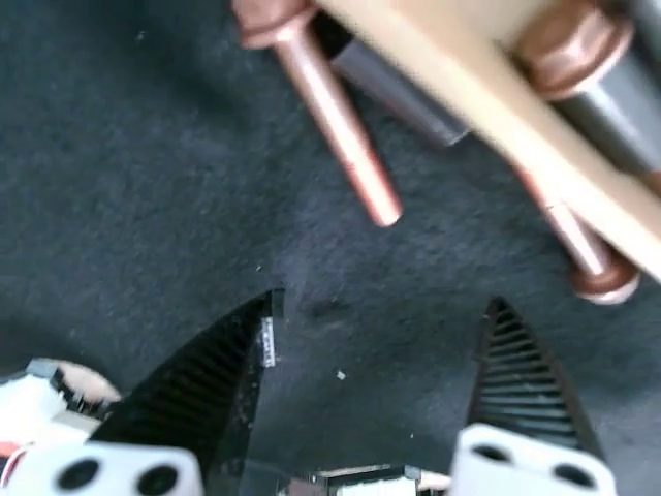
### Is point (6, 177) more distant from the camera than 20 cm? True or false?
False.

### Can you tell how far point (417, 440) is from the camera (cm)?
Depth: 22.3 cm.

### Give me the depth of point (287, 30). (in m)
The camera is 0.109 m from point (287, 30).

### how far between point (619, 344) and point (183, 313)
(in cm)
Looks like 16.2 cm.

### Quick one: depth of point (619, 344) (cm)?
Somewhere near 16.5 cm.

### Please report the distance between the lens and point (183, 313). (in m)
Around 0.186 m.

